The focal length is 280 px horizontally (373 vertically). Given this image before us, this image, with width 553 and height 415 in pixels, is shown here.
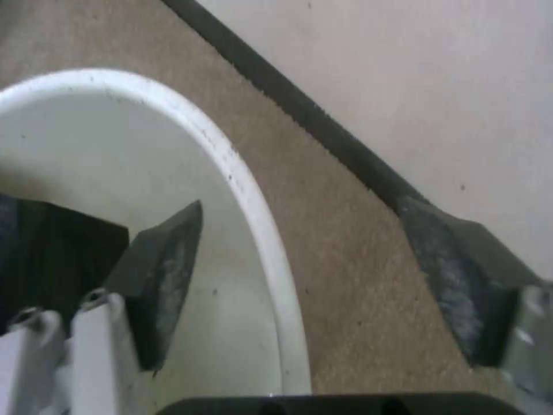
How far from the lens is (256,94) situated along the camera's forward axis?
0.46 meters

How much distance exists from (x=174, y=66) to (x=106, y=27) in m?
0.18

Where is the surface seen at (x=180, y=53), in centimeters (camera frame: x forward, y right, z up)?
(49.8, -17.5, 20.8)

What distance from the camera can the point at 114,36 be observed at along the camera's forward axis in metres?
0.53

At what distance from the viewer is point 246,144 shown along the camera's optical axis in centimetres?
44.2

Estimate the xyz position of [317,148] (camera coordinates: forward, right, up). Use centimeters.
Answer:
(42.6, 6.1, 6.8)

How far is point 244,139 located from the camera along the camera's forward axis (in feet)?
1.46

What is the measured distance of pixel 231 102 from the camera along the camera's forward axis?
1.518ft

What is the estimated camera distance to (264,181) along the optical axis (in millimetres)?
424

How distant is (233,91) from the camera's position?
0.47 metres

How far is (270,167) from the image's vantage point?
1.407 ft

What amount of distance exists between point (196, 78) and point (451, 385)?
1.629 feet

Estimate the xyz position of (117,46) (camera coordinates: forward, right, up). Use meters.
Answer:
(0.523, -0.303, 0.229)

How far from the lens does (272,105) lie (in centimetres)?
45.4
